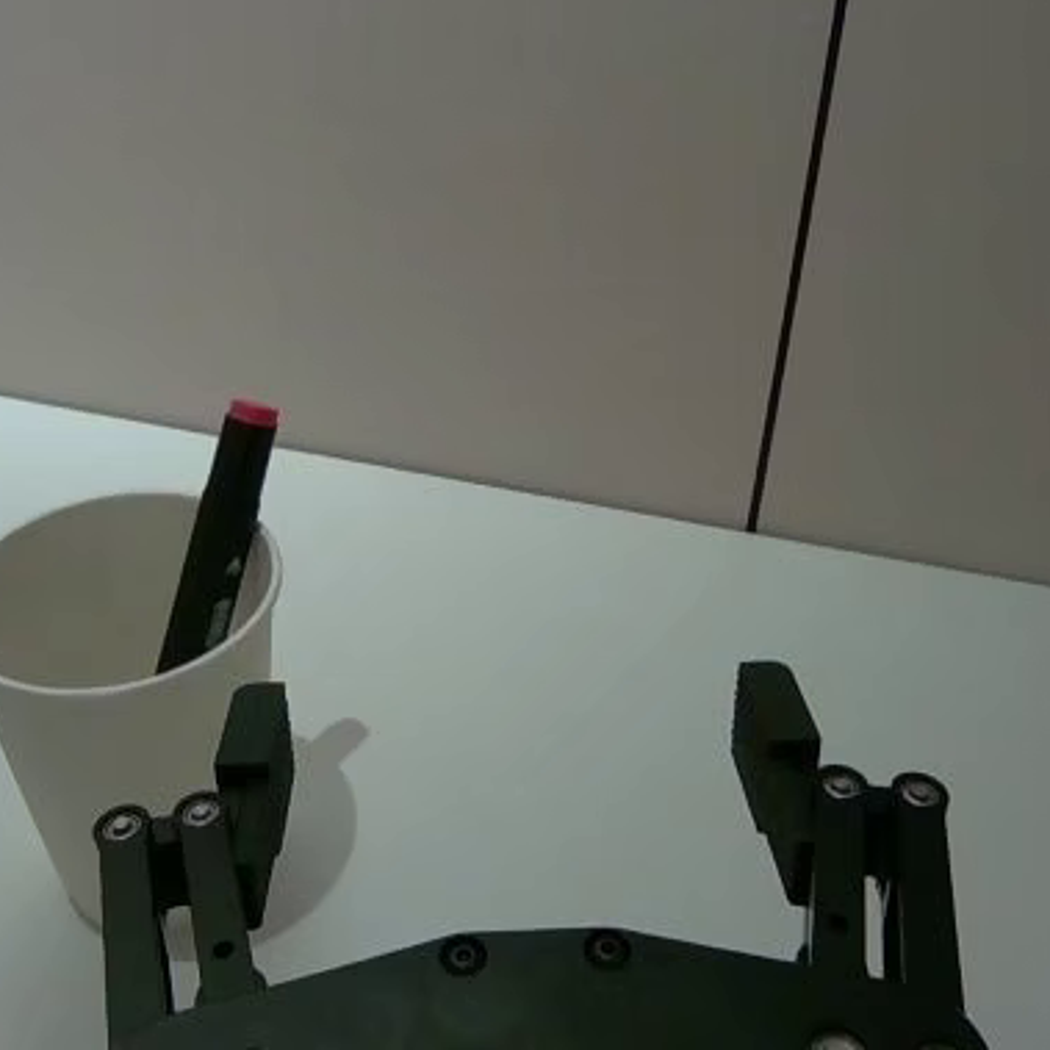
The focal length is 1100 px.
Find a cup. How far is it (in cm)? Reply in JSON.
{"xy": [56, 619], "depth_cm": 32.8}
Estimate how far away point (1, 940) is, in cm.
32.6
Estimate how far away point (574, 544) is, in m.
0.50
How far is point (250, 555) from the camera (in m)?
0.33
